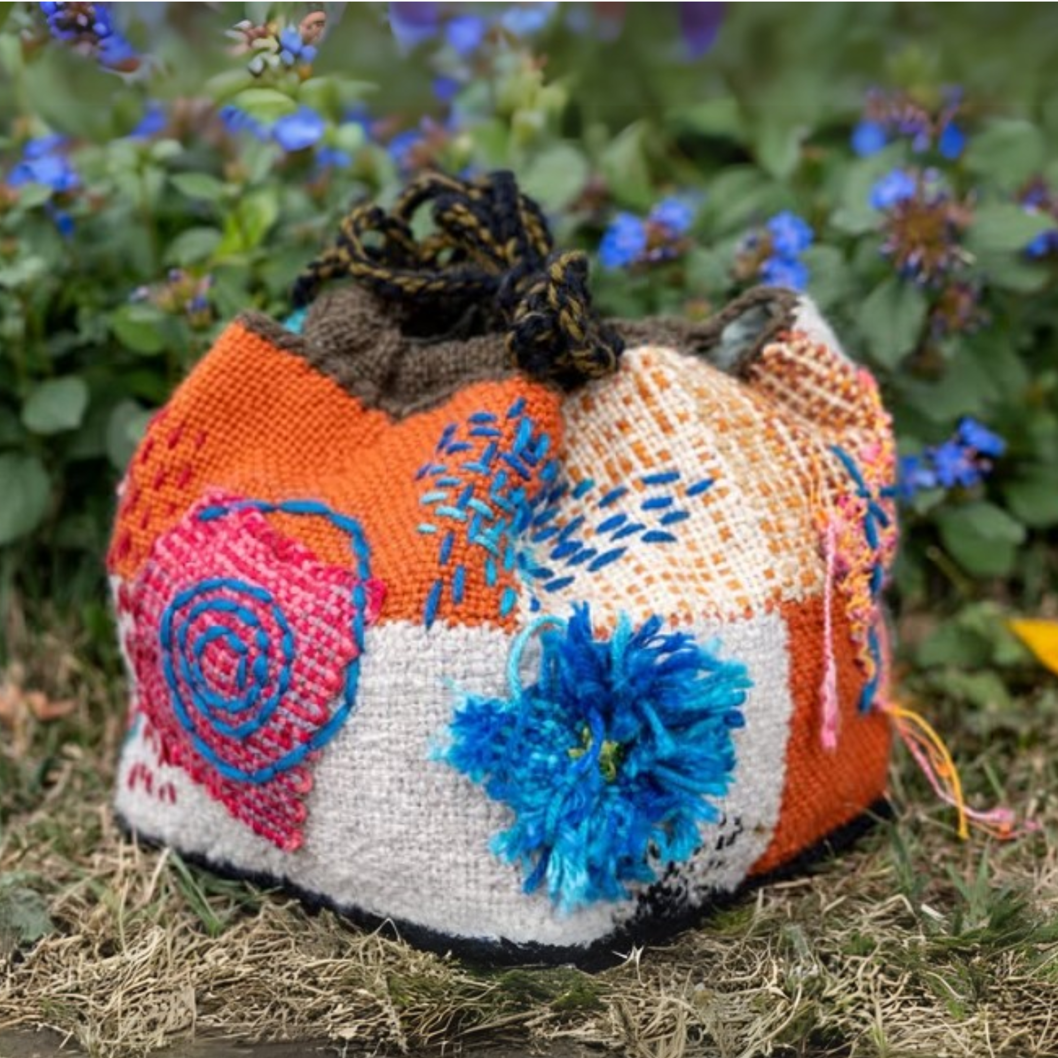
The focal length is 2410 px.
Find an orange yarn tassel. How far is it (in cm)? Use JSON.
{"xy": [949, 776], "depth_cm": 98.8}
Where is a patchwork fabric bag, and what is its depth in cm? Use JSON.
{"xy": [506, 591], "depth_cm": 85.4}
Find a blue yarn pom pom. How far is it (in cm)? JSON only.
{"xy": [603, 753], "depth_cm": 84.0}
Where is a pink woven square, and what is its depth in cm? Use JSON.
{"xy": [246, 658], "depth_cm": 86.6}
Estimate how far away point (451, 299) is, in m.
0.944
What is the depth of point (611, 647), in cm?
84.2
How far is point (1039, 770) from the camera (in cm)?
101.1
